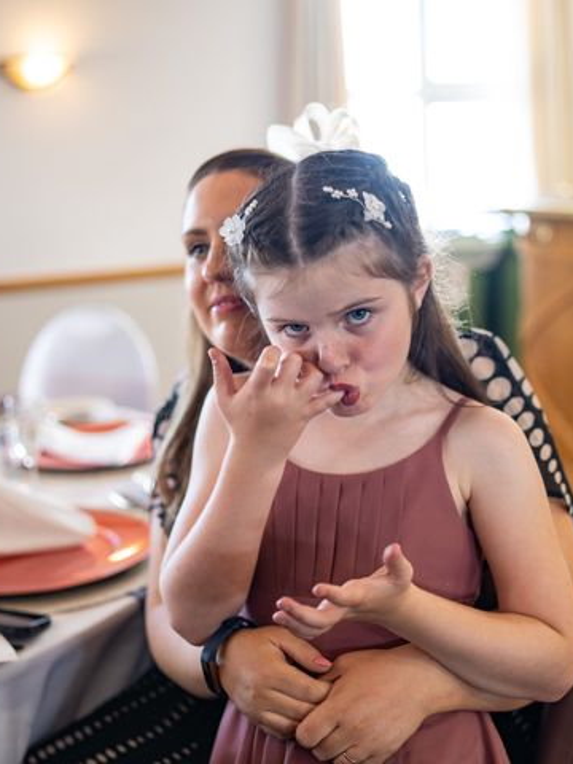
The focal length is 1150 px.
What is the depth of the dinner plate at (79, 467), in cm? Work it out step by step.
Edge pixels: (37, 463), (150, 461)
True size ≈ 20.9 cm
Apparent size = √((150 - 37)² + (463 - 461)²) = 113 px
Distance = focal length × true size / apparent size = 1150 × 20.9 / 113 = 212.7 cm
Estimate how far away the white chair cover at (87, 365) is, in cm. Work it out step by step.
Edge pixels: (21, 366), (157, 366)
True size ≈ 36.6 cm
Apparent size = 157 - 21 = 136 px
Distance = focal length × true size / apparent size = 1150 × 36.6 / 136 = 309.5 cm
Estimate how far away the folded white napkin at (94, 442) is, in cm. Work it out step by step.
Edge pixels: (37, 446), (151, 441)
True size ≈ 22.2 cm
Apparent size = √((151 - 37)² + (446 - 441)²) = 114 px
Distance = focal length × true size / apparent size = 1150 × 22.2 / 114 = 223.9 cm
